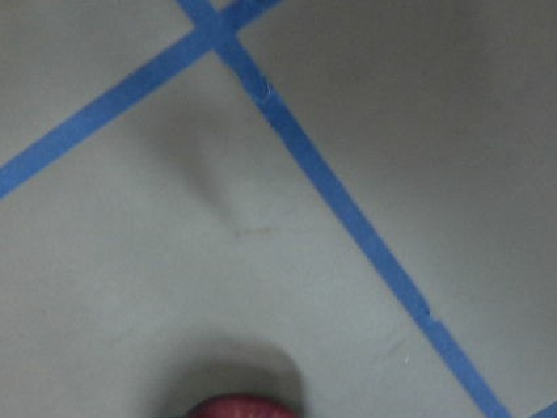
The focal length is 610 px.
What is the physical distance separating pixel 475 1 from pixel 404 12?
2.8 cm

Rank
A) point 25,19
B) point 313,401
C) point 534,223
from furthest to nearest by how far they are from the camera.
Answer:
point 313,401, point 534,223, point 25,19

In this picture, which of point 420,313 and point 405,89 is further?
point 420,313

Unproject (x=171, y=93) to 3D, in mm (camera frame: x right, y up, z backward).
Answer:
(-42, 45, -243)

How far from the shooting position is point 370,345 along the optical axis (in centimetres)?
27.9

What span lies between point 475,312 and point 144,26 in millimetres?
188

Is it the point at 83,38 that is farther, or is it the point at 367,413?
the point at 367,413

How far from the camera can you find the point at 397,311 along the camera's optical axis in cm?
27.4

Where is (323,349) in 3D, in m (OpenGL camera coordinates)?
(0.021, -0.064, -0.281)

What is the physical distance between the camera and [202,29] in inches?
9.22

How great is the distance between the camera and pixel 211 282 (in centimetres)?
27.3

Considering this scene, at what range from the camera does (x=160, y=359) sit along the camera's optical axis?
0.940 feet

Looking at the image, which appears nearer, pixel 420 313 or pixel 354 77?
pixel 354 77

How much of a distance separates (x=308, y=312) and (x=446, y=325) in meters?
0.064

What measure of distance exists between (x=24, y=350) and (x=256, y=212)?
0.402 feet

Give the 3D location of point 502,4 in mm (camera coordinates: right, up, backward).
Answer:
(87, 79, -231)

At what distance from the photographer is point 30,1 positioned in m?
0.233

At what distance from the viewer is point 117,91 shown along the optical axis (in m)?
0.243

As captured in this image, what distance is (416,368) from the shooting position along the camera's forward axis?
28.3cm

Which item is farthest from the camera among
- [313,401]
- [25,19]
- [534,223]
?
[313,401]

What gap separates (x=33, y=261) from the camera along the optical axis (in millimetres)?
268

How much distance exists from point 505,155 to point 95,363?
20.5 cm

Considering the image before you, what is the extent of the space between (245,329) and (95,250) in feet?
0.243
